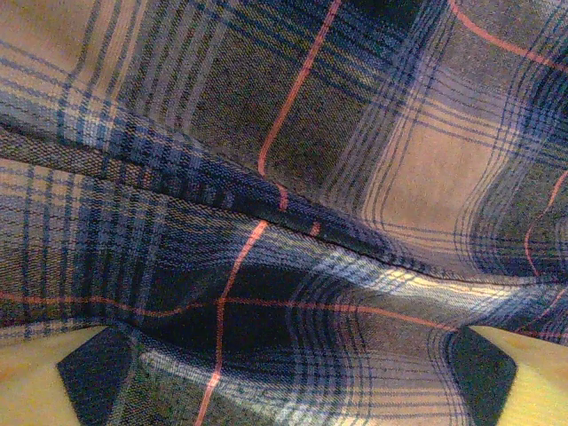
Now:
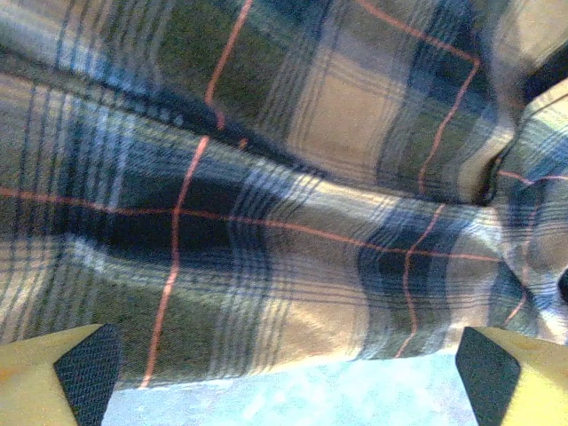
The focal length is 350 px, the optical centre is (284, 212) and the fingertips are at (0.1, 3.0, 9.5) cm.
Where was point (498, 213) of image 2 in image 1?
out of view
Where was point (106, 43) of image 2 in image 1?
[124, 111]
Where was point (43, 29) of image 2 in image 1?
[38, 96]
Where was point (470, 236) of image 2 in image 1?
out of view
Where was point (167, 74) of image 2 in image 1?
[206, 143]
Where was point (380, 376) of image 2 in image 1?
out of view
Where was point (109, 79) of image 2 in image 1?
[130, 155]
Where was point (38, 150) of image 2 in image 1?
[44, 247]
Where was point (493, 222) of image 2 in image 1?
out of view
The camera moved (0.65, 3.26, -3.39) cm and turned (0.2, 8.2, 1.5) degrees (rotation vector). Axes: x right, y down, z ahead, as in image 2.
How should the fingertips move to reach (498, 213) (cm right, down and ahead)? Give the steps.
Match in image 1: out of view, so can't triangulate
Depth ≈ 24.4 cm
Right of the camera ≈ 15.1 cm
Down from the camera ≈ 0.1 cm
From the fingertips = (right, down, depth) − fingertips = (15.1, 0.1, 24.4) − (0.1, 3.0, 9.5) = (15.0, -2.9, 14.9) cm
Is that point where the fingertips would close? no
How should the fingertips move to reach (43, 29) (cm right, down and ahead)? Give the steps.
Match in image 1: (38, 96)
Lens distortion: small
Corrected for the turn = (38, 96) rotated by (-0.2, -8.2, -1.5) degrees = (-49, 91)
Shift in x = -49 − 43 = -92 px
Pixels from centre = -49 − 284 = -333 px
Depth = (focal length × move right − pixels from centre × move ahead) / shift = (350 × 0.65 − (-333) × (-3.39)) / (-92) = (227.5 − 1128.87) / (-92) = -901.37 / (-92) = 9.8 cm
Right of the camera = (x − centre x) × depth / focal length = (43 − 284) × 9.8 / 350 = -6.7 cm
Down from the camera = (y − centre y) × depth / focal length = (29 − 212) × 9.8 / 350 = -5.1 cm
From the fingertips = (right, down, depth) − fingertips = (-6.7, -5.1, 9.8) − (0.1, 3.0, 9.5) = (-6.8, -8.1, 0.3) cm
Is that point where the fingertips would close? no
